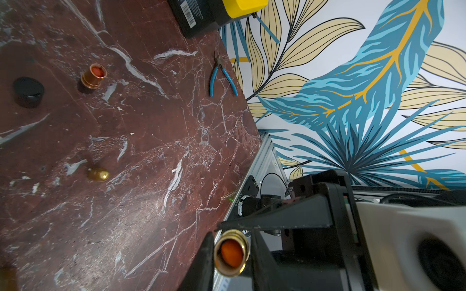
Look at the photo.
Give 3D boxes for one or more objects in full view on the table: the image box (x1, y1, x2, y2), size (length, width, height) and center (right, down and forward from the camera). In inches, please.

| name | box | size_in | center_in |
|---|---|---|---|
| black yellow bottle | [87, 168, 110, 181] | [0.6, 0.5, 1.5] | [-7.2, 1.4, 8.7] |

